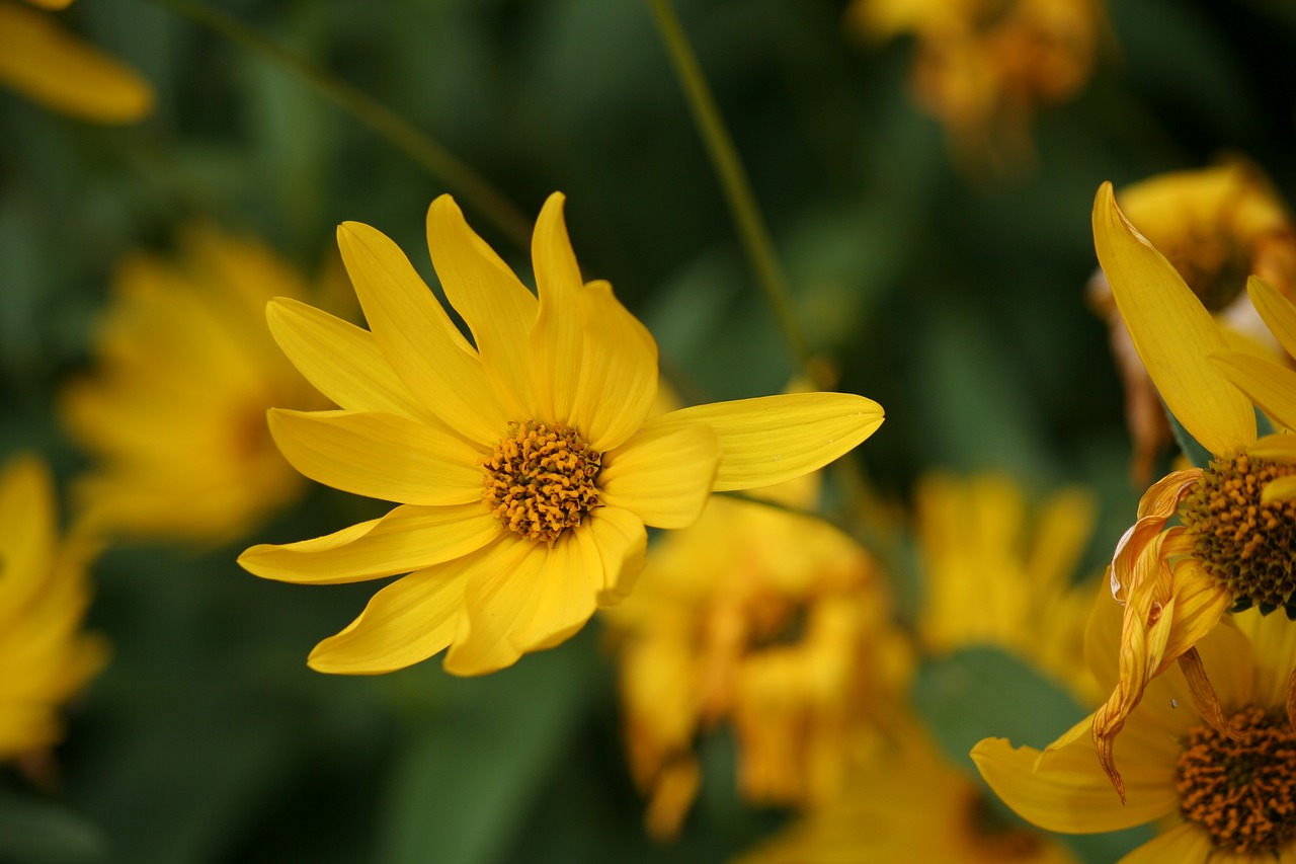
What depth would a depth sensor at the camera report for the flower petal at (x=1170, y=331)?
Answer: 196 mm
What depth would a depth sensor at the camera report for the flower disc floret at (x=542, y=480)?
Answer: 214 mm
What depth would a depth sensor at the camera report for the yellow flower at (x=508, y=449)?
Answer: 218 mm
The yellow flower at (x=508, y=449) is how far from the flower petal at (x=1170, y=331)?
Answer: 76 mm
Please estimate the real-world length of the flower petal at (x=1170, y=331), taking its longest visible dimension.
Answer: 31 mm
For a two-finger grasp, how wide is the yellow flower at (x=508, y=449)?
Answer: 67 mm
Planning a pinch grasp on the flower disc floret at (x=542, y=480): how wide is it?
Answer: 14 mm
